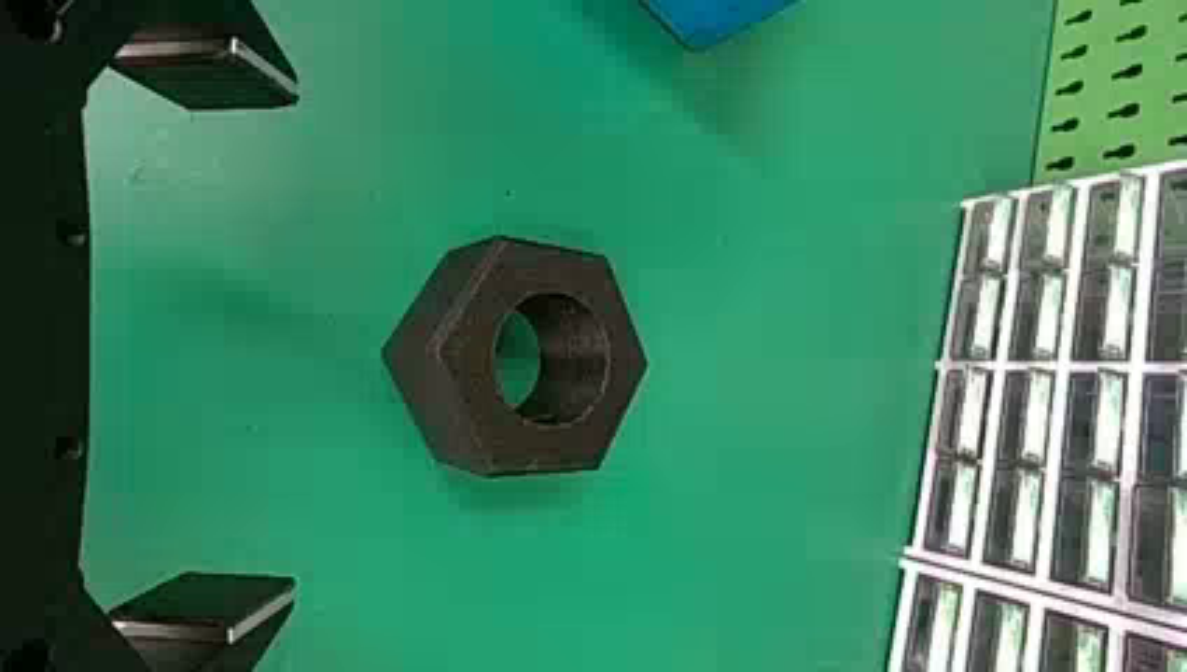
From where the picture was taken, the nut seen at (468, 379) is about 20.2 centimetres away.
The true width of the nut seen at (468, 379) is 10.1 centimetres.
